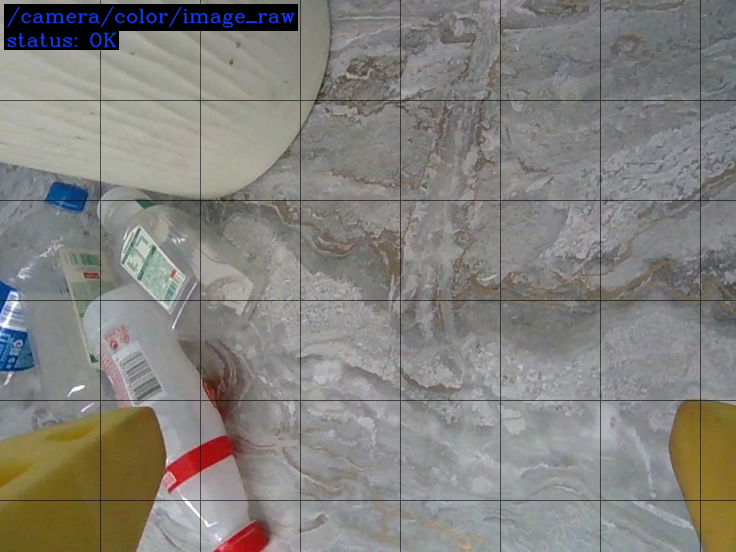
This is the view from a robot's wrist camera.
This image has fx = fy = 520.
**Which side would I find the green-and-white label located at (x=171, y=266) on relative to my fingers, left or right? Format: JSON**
{"estimate": "left"}

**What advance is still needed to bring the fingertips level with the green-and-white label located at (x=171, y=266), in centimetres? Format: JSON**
{"estimate_cm": 23.0}

